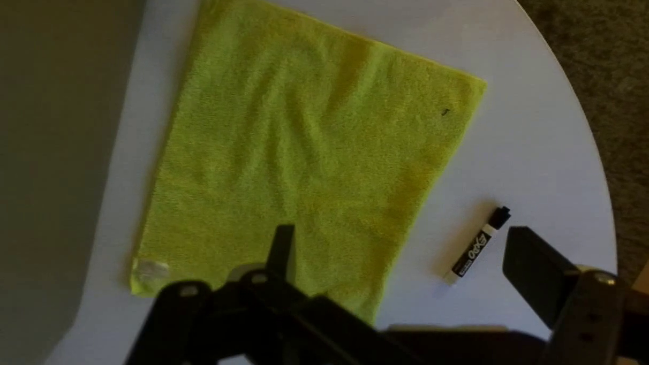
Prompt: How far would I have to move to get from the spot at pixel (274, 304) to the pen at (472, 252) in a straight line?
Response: around 441 mm

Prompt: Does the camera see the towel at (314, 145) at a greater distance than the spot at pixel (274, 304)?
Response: yep

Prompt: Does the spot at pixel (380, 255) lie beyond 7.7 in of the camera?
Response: yep

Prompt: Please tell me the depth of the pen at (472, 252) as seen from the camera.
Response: around 491 mm

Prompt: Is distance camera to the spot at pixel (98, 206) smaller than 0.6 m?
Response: yep

